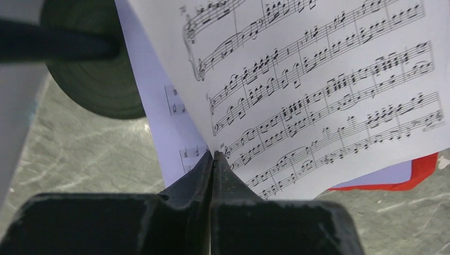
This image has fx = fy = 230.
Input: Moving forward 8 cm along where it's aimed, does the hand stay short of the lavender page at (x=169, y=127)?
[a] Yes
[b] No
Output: [b] No
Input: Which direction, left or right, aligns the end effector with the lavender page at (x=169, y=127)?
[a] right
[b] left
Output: [b] left
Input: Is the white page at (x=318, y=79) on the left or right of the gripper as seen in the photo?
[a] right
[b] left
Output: [a] right
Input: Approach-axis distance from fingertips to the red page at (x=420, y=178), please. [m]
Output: 0.012 m
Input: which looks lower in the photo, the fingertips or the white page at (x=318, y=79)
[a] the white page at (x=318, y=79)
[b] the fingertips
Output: [b] the fingertips
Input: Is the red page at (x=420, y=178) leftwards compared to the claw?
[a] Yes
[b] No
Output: [b] No
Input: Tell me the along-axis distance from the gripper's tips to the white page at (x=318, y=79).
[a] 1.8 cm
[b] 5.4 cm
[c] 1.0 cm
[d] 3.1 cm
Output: [b] 5.4 cm
